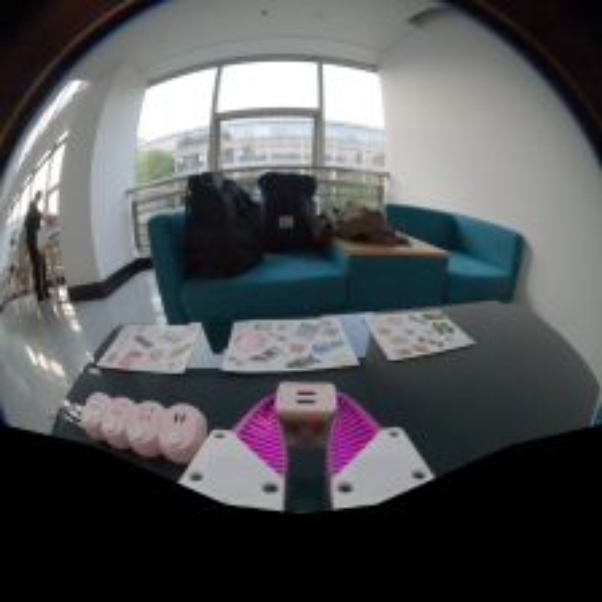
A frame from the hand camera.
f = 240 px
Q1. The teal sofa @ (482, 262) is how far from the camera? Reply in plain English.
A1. Its depth is about 1109 mm.

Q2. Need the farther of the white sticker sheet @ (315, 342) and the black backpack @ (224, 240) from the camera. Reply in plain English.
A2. My answer is the black backpack.

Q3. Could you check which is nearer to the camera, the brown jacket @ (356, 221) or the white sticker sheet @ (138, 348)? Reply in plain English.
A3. The white sticker sheet is closer.

